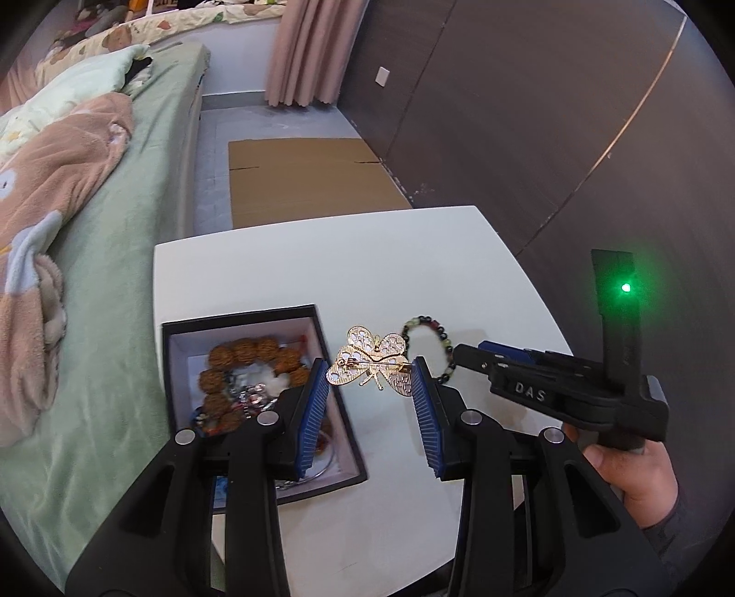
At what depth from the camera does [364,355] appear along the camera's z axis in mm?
139

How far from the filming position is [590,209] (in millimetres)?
500

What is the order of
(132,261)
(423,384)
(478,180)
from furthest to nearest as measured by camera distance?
1. (478,180)
2. (132,261)
3. (423,384)

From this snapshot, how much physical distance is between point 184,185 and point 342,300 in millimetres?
543

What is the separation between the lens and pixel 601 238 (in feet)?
1.61

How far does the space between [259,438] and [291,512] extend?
0.15 meters

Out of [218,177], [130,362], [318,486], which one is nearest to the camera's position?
[318,486]

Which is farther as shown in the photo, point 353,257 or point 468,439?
point 353,257

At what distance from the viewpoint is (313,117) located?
1354 millimetres

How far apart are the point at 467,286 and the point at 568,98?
63.1cm

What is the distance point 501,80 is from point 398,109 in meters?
0.55

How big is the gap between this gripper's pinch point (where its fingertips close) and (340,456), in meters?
0.09

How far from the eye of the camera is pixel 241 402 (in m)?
0.16

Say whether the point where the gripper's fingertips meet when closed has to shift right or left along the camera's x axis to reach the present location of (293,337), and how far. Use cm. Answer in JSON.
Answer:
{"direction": "left", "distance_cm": 5.4}

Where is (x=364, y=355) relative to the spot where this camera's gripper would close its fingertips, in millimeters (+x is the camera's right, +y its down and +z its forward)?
(-2, -5, 9)

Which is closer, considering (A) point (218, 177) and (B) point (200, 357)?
(B) point (200, 357)

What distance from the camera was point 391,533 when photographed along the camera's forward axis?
0.520ft

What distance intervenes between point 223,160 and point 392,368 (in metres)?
1.21

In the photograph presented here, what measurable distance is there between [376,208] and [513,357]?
91.7 cm

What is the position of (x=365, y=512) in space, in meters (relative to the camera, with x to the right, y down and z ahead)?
(-0.001, 0.163, 0.165)

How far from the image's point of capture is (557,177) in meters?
0.56

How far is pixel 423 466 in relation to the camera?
19.7 cm

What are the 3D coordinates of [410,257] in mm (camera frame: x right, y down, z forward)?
(49, -42, 316)

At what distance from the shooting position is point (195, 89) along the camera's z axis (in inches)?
24.89

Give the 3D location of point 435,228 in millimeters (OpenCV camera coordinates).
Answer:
(88, -86, 356)

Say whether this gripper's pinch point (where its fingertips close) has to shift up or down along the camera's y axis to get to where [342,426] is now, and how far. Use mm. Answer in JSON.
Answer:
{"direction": "down", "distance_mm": 44}

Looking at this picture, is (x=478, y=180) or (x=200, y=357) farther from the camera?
(x=478, y=180)
